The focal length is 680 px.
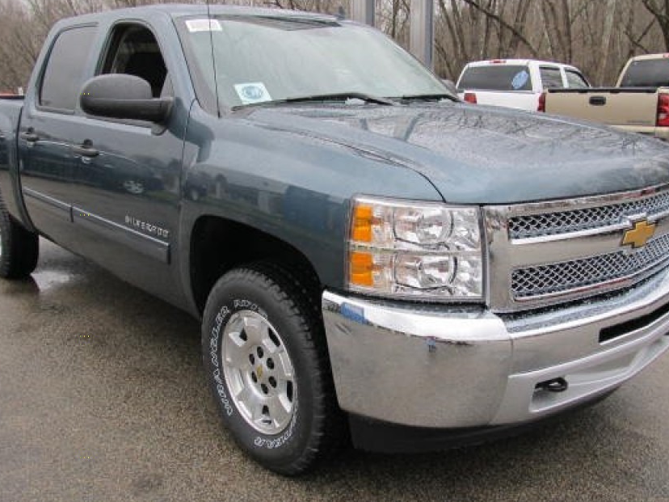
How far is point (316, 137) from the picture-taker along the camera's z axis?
246 centimetres

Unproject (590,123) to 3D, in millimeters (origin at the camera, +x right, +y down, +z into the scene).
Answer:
(1189, -594, 3149)

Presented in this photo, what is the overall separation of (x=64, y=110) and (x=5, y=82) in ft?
193

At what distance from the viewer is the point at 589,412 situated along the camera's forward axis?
320 centimetres

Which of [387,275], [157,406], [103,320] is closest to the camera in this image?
[387,275]

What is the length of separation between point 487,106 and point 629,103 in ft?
19.0

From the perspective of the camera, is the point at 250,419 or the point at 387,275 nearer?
the point at 387,275

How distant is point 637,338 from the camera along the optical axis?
7.81 ft

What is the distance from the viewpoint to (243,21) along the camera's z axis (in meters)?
3.46

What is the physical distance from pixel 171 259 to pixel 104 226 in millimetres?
708

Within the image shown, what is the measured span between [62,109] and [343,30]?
1749 mm

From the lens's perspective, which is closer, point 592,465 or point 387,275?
point 387,275

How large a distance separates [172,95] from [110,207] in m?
0.72

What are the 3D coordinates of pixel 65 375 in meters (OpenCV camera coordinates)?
(-1.43, 0.66, 3.60)

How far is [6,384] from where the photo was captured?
11.5 ft

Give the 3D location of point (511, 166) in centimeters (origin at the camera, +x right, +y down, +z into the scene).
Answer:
(58, -28, 221)

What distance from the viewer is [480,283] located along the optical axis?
209 cm

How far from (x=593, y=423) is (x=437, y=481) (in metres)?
0.90

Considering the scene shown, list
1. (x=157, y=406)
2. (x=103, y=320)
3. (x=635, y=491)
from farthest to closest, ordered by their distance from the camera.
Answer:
(x=103, y=320)
(x=157, y=406)
(x=635, y=491)

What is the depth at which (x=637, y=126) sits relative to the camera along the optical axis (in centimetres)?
863

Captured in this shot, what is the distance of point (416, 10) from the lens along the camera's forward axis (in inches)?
440

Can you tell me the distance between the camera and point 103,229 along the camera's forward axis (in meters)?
3.58

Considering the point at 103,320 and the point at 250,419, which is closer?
the point at 250,419
